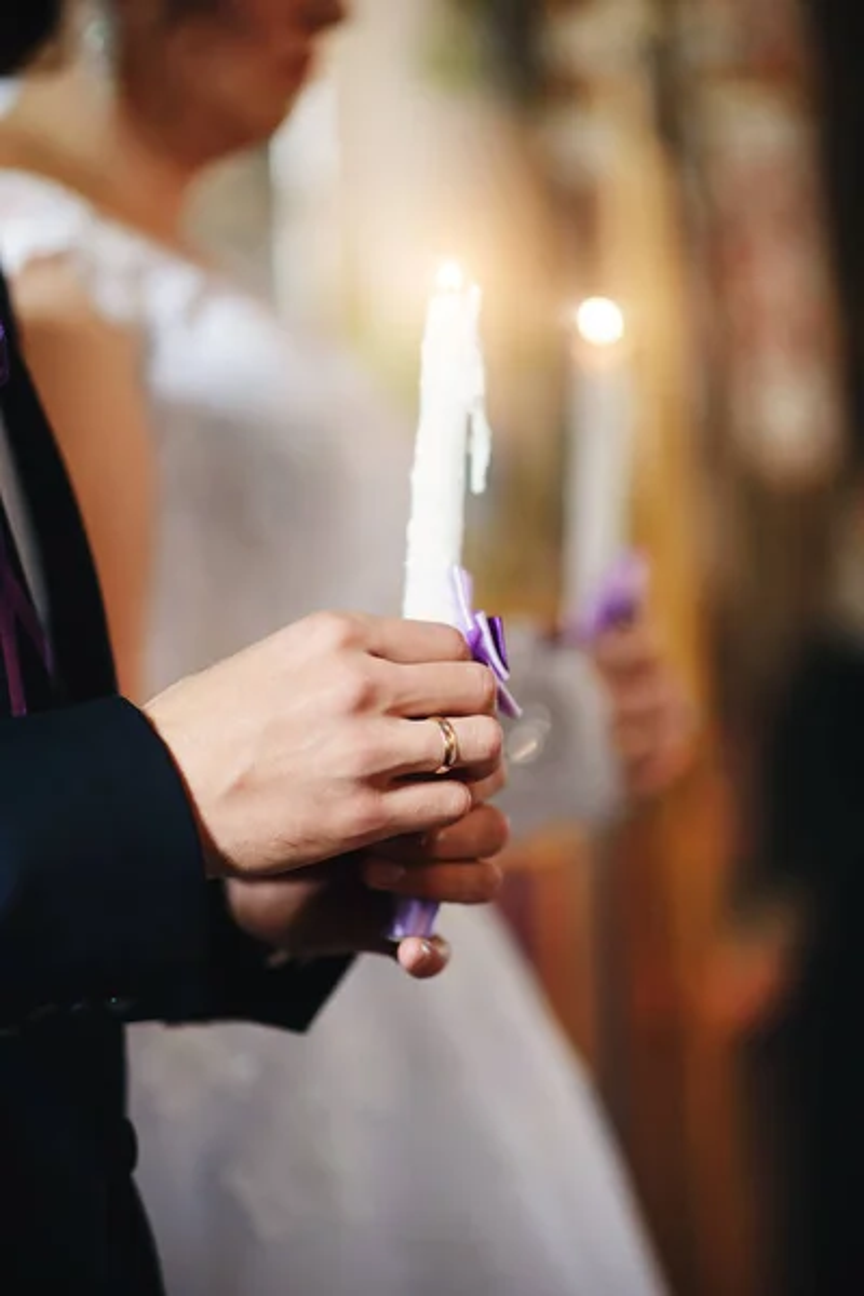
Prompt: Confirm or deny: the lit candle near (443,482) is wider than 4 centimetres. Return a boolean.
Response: false

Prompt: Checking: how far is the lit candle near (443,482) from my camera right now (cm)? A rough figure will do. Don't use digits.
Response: seventy-one centimetres

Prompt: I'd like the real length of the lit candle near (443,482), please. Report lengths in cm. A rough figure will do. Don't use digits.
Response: twenty-two centimetres

